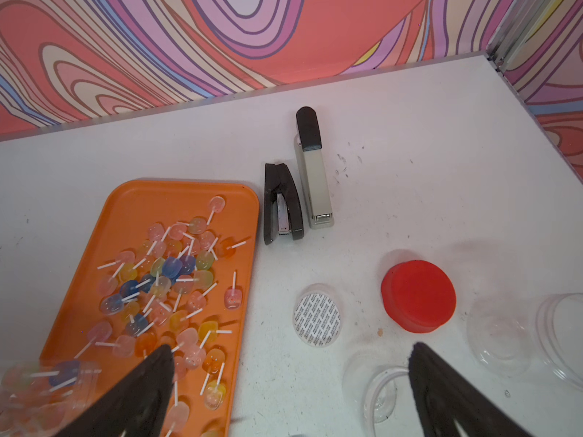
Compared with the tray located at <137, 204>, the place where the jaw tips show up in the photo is lower.
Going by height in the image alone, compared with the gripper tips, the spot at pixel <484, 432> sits lower.
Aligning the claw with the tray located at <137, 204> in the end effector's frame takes 0.228 meters left and 0.054 meters down.
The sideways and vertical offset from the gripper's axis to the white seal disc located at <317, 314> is 0.025 meters right and 0.130 meters down.
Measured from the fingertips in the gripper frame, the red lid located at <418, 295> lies 0.128 meters right, 0.094 meters down and 0.134 meters forward.
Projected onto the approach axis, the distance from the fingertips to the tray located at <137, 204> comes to 0.260 meters.
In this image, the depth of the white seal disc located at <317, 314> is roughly 0.282 meters.
